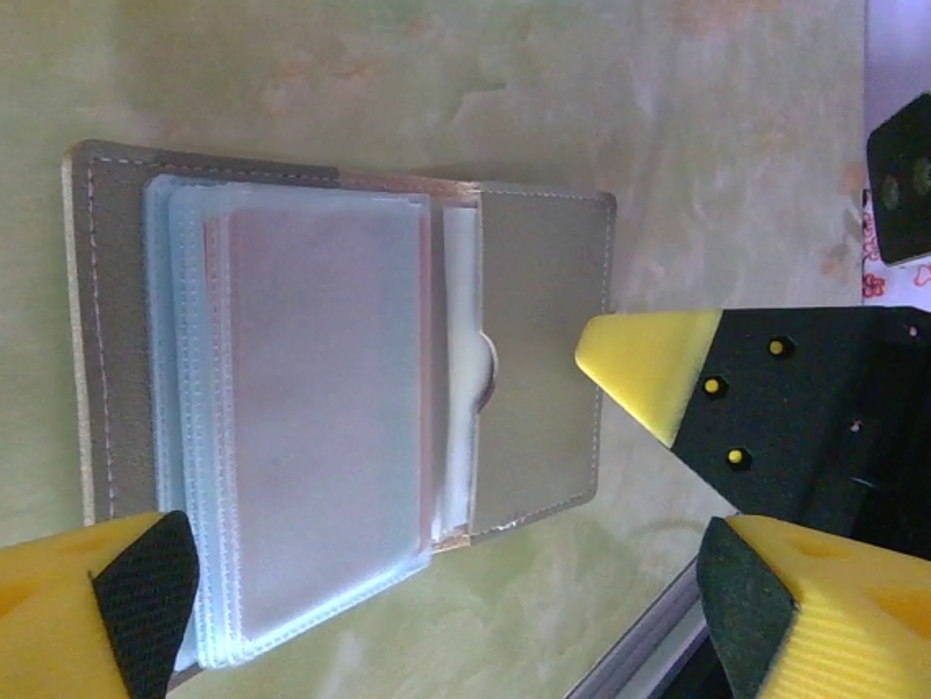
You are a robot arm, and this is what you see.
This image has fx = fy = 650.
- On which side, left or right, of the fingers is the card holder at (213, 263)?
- Left.
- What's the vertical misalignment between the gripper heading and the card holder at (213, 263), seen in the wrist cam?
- Up by 2.1 centimeters.
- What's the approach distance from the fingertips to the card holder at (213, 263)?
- 3.9 centimeters.
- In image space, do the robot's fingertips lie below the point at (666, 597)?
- No.
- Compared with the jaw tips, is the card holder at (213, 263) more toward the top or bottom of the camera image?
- Top.
